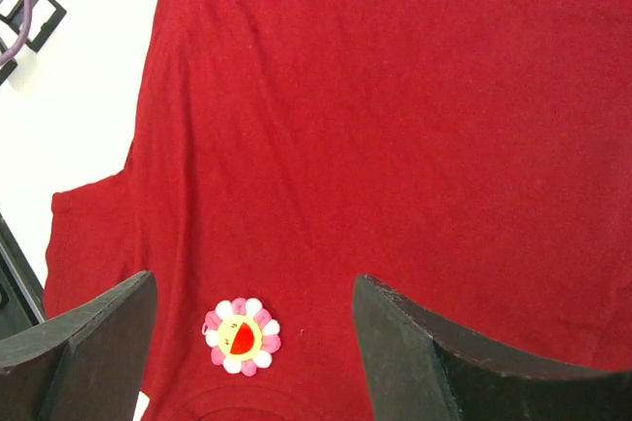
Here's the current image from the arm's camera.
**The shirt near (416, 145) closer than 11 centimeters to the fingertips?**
Nope

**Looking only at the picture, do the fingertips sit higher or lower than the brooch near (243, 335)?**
Higher

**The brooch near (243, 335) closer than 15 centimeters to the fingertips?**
Nope

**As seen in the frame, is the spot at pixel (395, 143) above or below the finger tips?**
Above

